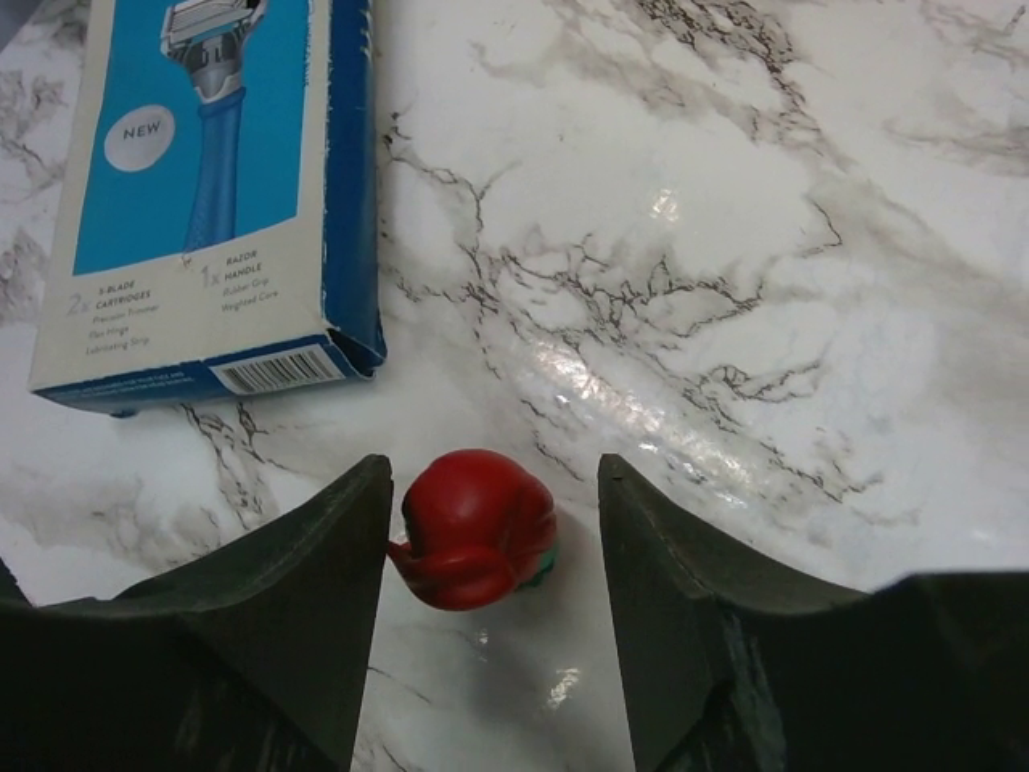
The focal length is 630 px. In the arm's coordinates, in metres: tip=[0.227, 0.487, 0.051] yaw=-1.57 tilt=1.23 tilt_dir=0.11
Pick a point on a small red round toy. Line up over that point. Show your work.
Small red round toy: at (475, 528)
Spot straight below the gripper: (493, 472)
Error right in the image ≈ 0.002 m
Error up in the image ≈ -0.015 m
Image right, in the arm's axes = (cos(yaw), sin(yaw)) = (cos(-1.57), sin(-1.57)) = (0.001, -1.000)
Image up, in the arm's axes = (-sin(yaw), cos(yaw)) = (1.000, 0.001)
Move = error right * image right + error up * image up = 0.002 * (0.001, -1.000) + (-0.015) * (1.000, 0.001) = (-0.015, -0.002) m
Target = tip + move = (0.227, 0.487) + (-0.015, -0.002) = (0.212, 0.485) m
Distance to move = sqrt((-0.015)^2 + (-0.002)^2) = 0.015 m
Lined up before the move (within 0.02 m)? 0.015 < 0.02, so yes
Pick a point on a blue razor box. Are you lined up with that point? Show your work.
Blue razor box: at (211, 193)
Spot straight below the gripper: (493, 472)
Error right in the image ≈ -0.100 m
Error up in the image ≈ 0.102 m
Image right, in the arm's axes = (cos(yaw), sin(yaw)) = (cos(-1.57), sin(-1.57)) = (0.001, -1.000)
Image up, in the arm's axes = (-sin(yaw), cos(yaw)) = (1.000, 0.001)
Move = error right * image right + error up * image up = -0.100 * (0.001, -1.000) + 0.102 * (1.000, 0.001) = (0.102, 0.100) m
Target = tip + move = (0.227, 0.487) + (0.102, 0.100) = (0.329, 0.587) m
Distance to move = sqrt(0.102^2 + 0.100^2) = 0.143 m
Lined up (within 0.02 m)? 0.143 >= 0.02, so no
